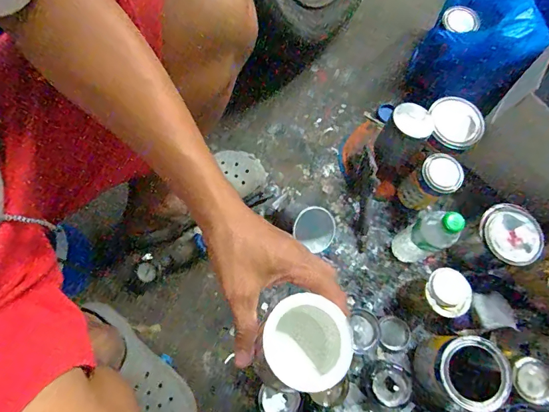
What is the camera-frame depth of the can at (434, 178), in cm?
74.2
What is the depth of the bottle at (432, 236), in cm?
66.6
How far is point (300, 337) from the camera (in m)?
0.305
